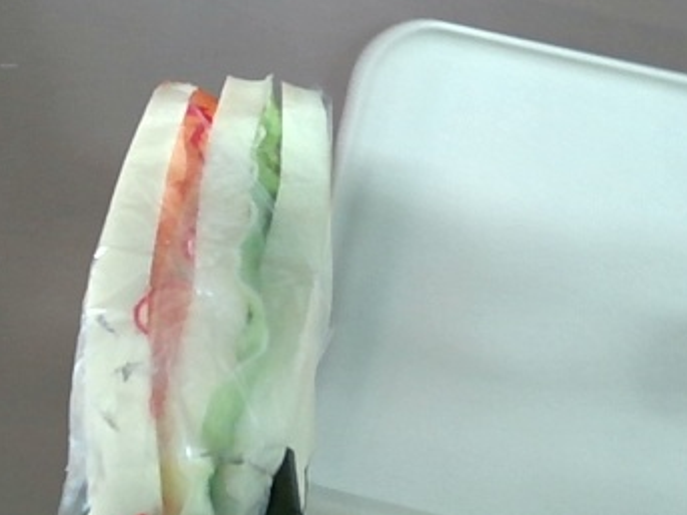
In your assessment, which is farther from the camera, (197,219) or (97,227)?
(97,227)

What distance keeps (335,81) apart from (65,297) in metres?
0.18

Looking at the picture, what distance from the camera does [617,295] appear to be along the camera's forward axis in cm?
39.7

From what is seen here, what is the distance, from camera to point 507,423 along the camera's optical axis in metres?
0.41

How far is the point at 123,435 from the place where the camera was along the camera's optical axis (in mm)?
124

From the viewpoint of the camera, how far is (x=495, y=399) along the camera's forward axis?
0.41 m

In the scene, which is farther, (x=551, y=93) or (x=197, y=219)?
(x=551, y=93)

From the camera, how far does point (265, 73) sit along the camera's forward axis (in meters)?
0.37

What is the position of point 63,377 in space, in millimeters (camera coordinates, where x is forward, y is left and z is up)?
(411, 152, -65)

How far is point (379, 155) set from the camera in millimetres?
378

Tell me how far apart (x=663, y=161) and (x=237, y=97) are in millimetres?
276

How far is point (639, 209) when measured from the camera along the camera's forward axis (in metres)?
0.39

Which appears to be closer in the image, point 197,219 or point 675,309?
point 197,219

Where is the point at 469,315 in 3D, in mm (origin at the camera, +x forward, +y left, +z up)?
(399, -61, -28)

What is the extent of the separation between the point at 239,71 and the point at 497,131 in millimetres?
126

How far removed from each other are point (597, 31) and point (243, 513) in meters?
0.31

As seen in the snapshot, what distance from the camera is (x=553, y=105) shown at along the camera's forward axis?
0.37 metres

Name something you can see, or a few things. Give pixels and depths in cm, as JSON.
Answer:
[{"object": "sandwich", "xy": [197, 371], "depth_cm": 12.9}]
